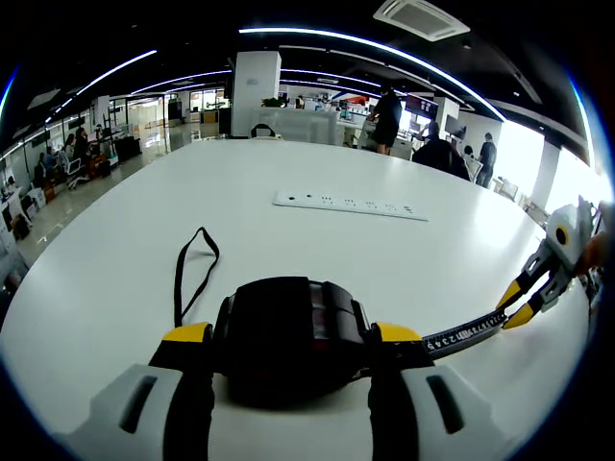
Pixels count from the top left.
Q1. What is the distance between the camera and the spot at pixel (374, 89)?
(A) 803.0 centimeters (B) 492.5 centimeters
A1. B

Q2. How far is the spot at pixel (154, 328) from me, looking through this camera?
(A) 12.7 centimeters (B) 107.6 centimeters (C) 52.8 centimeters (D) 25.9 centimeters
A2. A

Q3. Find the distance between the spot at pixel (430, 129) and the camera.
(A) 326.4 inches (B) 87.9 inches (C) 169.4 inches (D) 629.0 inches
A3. B

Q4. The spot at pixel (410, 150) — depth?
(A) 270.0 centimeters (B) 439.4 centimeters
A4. A

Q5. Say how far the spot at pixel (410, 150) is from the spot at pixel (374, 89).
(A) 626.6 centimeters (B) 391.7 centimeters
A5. B

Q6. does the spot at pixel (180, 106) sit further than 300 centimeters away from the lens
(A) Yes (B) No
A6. A

